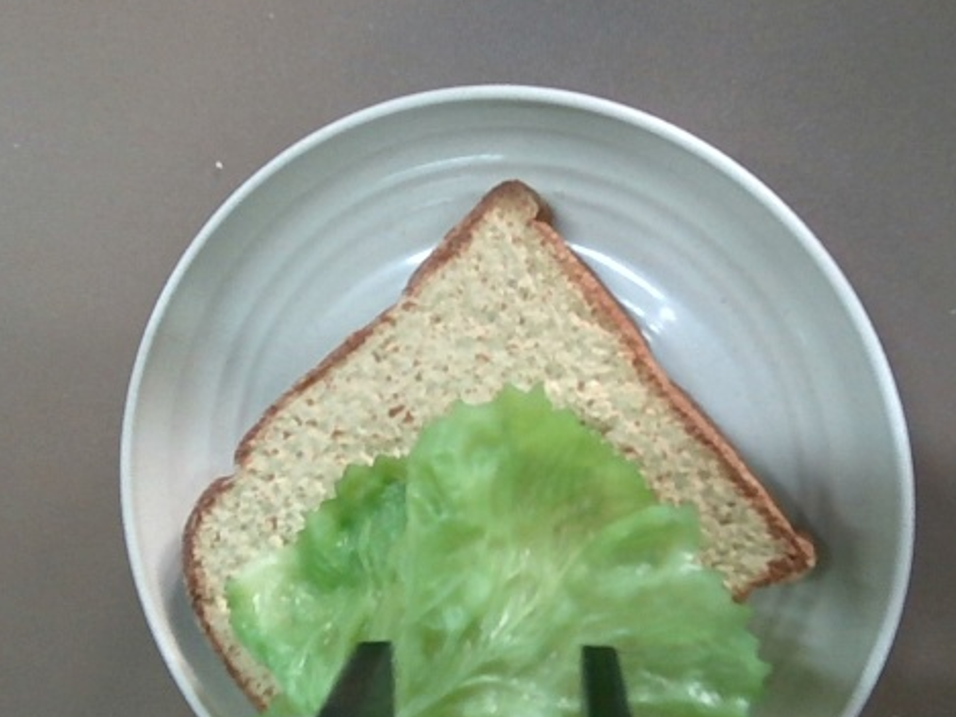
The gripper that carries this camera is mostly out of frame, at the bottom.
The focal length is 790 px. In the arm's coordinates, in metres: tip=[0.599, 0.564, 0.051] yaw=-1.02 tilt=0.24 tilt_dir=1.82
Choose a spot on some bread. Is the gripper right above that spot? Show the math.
Bread: at (502, 308)
Where the gripper would land: (490, 690)
Gap right in the image ≈ -0.004 m
Gap up in the image ≈ 0.083 m
Image right, in the arm's axes = (cos(yaw), sin(yaw)) = (cos(-1.02), sin(-1.02)) = (0.523, -0.852)
Image up, in the arm's axes = (-sin(yaw), cos(yaw)) = (0.852, 0.523)
Move = gap right × image right + gap up × image up = -0.004 × (0.523, -0.852) + 0.083 × (0.852, 0.523) = (0.069, 0.047) m
Target = tip + move = (0.599, 0.564) + (0.069, 0.047) = (0.668, 0.611) m
Distance to move = √(0.069² + 0.047²) = 0.083 m
Lined up (within 0.02 m)? 0.083 ≥ 0.02, so no
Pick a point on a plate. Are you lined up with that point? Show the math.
Plate: at (747, 310)
Where the gripper would land: (490, 690)
Gap right in the image ≈ 0.053 m
Gap up in the image ≈ 0.080 m
Image right, in the arm's axes = (cos(yaw), sin(yaw)) = (cos(-1.02), sin(-1.02)) = (0.523, -0.852)
Image up, in the arm's axes = (-sin(yaw), cos(yaw)) = (0.852, 0.523)
Move = gap right × image right + gap up × image up = 0.053 × (0.523, -0.852) + 0.080 × (0.852, 0.523) = (0.096, -0.003) m
Target = tip + move = (0.599, 0.564) + (0.096, -0.003) = (0.695, 0.561) m
Distance to move = √(0.096² + (-0.003)²) = 0.096 m
Lined up (within 0.02 m)? 0.096 ≥ 0.02, so no
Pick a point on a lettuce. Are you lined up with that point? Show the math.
Lettuce: at (510, 544)
Where the gripper would land: (490, 690)
Gap right in the image ≈ 0.003 m
Gap up in the image ≈ 0.029 m
Image right, in the arm's axes = (cos(yaw), sin(yaw)) = (cos(-1.02), sin(-1.02)) = (0.523, -0.852)
Image up, in the arm's axes = (-sin(yaw), cos(yaw)) = (0.852, 0.523)
Move = gap right × image right + gap up × image up = 0.003 × (0.523, -0.852) + 0.029 × (0.852, 0.523) = (0.026, 0.013) m
Target = tip + move = (0.599, 0.564) + (0.026, 0.013) = (0.625, 0.577) m
Distance to move = √(0.026² + 0.013²) = 0.029 m
Lined up (within 0.02 m)? 0.029 ≥ 0.02, so no
